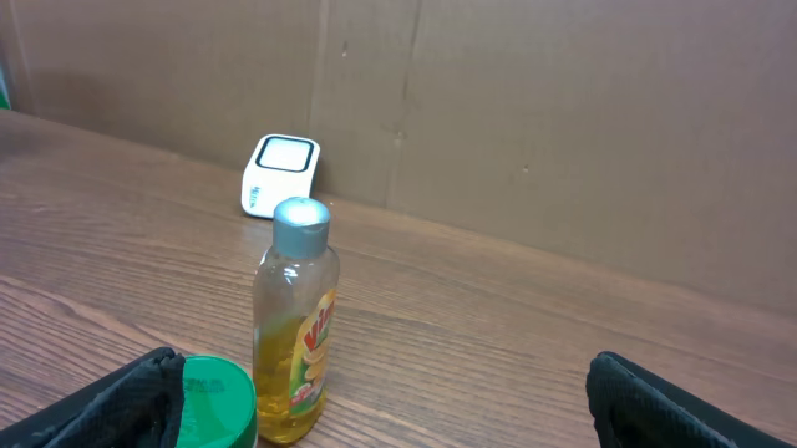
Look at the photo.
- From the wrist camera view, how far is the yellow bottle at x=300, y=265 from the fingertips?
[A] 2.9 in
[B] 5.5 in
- [B] 5.5 in
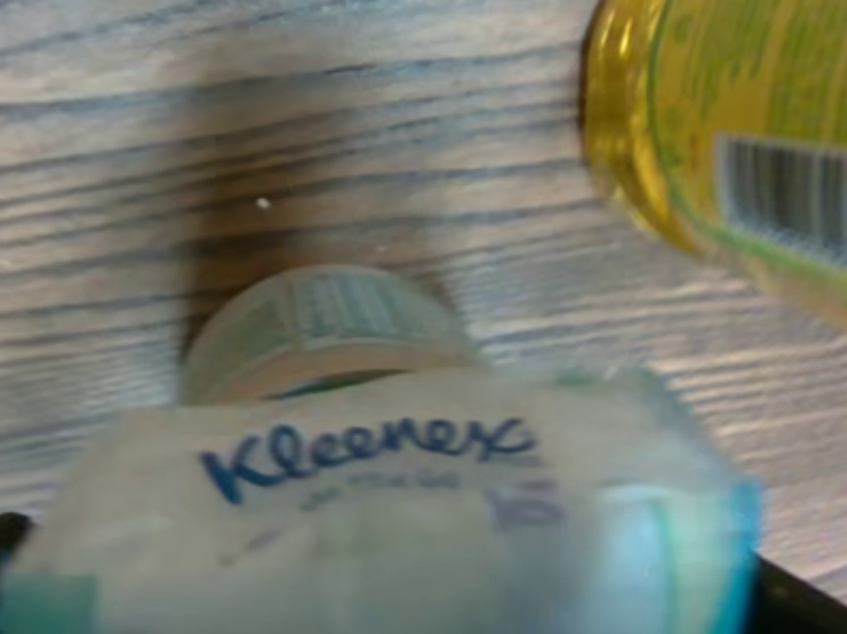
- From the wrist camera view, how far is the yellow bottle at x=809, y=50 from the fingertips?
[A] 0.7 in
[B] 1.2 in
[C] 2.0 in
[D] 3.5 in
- [D] 3.5 in
